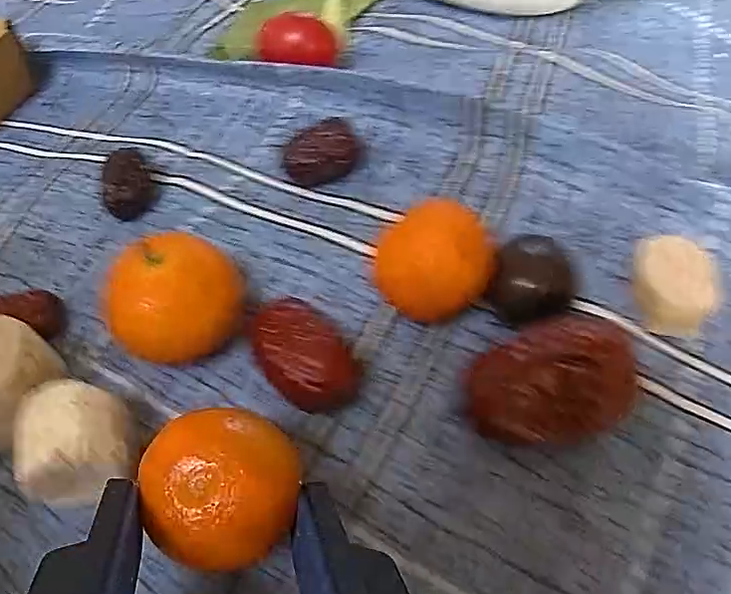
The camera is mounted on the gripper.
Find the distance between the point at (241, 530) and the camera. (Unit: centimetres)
The depth is 10.0 centimetres.
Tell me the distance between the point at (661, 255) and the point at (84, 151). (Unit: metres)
The distance is about 0.208 metres.
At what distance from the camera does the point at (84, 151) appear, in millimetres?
Maybe 219 millimetres.
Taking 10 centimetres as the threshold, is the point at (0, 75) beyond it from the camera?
Yes.
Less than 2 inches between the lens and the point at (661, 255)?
No.
